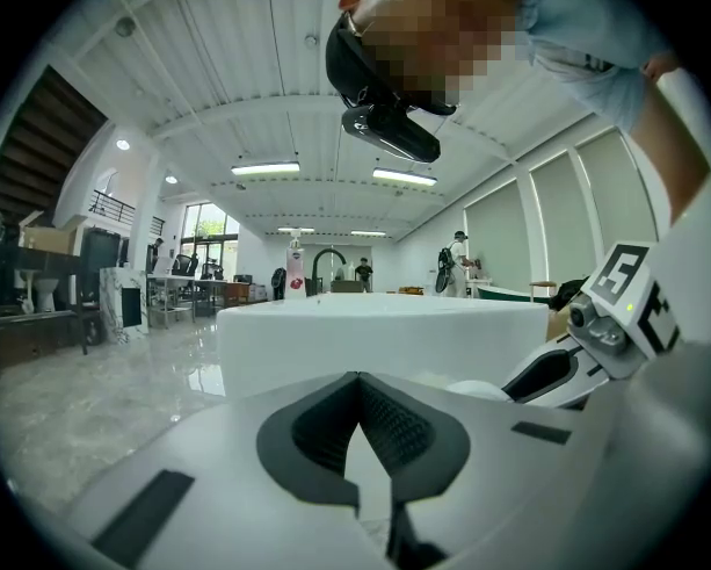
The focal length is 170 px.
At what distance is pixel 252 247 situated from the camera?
5224 millimetres

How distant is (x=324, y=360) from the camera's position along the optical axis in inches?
9.26

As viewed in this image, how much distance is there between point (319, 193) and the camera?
381.7cm

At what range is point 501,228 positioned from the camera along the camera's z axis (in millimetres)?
2692

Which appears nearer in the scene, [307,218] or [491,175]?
[491,175]

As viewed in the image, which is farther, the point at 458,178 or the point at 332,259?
the point at 332,259

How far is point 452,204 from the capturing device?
3.897 meters

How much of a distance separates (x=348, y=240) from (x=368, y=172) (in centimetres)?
261.3

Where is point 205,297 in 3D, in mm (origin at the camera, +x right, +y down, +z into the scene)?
(-3581, 309, 3417)

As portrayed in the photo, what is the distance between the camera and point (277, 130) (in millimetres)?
1943

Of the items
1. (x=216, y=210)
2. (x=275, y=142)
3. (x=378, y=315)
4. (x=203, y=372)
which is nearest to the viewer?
(x=378, y=315)

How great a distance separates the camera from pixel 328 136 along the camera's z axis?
2.172 meters

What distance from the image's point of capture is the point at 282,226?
195.01 inches

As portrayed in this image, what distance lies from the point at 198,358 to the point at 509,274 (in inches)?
190.49

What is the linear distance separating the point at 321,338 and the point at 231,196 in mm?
5046

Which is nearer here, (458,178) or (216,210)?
(458,178)

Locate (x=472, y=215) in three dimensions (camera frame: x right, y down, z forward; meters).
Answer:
(2.675, -1.590, 3.398)

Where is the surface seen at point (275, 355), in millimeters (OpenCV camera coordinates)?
(-116, 103, 229)

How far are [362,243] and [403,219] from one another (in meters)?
1.517

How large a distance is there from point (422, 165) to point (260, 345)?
3.721 m

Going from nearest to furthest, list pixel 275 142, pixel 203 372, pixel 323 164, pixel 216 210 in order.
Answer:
pixel 203 372 < pixel 275 142 < pixel 323 164 < pixel 216 210

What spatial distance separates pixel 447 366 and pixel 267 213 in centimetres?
568.5

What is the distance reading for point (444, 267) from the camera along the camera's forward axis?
2958 millimetres
